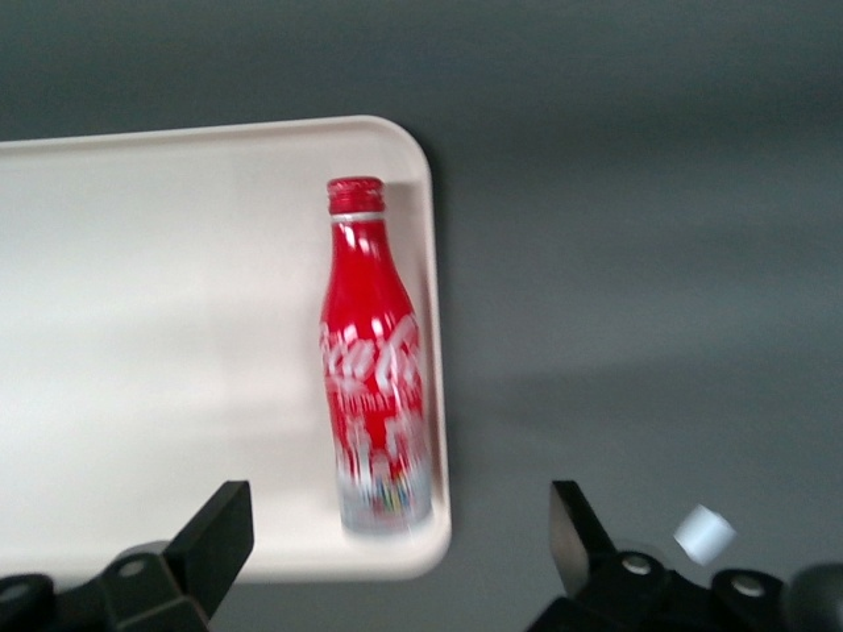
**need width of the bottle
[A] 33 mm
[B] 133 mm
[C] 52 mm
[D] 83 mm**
C

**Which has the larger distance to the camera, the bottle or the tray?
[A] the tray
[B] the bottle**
A

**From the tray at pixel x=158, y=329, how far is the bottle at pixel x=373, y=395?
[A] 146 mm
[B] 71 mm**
A

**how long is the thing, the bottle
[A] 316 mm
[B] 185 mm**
B

